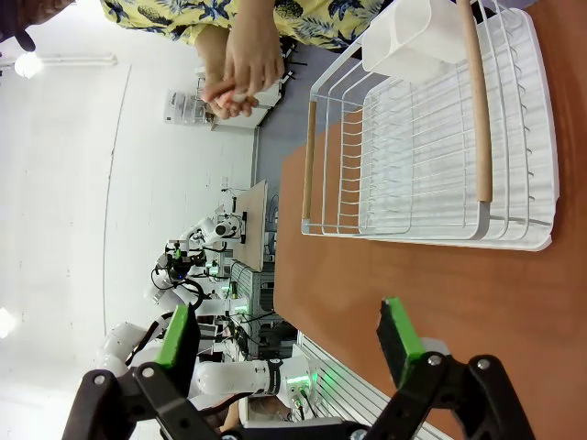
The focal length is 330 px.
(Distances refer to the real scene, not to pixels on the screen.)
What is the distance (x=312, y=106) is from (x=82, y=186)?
526.7cm

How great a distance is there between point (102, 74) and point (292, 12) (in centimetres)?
547.8

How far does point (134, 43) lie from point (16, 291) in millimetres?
4610

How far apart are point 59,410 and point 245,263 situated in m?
5.393

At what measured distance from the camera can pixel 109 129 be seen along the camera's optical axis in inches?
185.91

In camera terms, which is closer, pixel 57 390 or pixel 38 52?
pixel 38 52

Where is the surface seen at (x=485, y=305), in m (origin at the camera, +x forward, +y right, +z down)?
(0.382, 0.255, 0.106)

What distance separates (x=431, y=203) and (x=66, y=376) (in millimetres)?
6438

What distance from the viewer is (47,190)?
4.355 m

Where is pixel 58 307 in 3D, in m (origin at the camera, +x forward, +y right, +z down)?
(4.470, -3.958, 1.369)

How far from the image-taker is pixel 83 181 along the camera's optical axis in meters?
4.609

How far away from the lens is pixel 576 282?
258 mm

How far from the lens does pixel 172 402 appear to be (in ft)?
0.335

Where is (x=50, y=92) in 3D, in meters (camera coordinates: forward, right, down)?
(4.234, -4.138, -2.283)

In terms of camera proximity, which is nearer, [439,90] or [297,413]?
[439,90]

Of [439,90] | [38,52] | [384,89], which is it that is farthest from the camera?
[38,52]

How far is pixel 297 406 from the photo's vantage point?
1025 millimetres

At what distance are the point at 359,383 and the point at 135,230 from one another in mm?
5041

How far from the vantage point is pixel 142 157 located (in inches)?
195.87

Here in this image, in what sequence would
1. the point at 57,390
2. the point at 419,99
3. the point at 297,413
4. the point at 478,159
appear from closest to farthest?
the point at 478,159, the point at 419,99, the point at 297,413, the point at 57,390

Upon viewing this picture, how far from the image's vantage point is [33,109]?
13.548ft

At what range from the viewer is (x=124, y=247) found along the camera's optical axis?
494.2cm
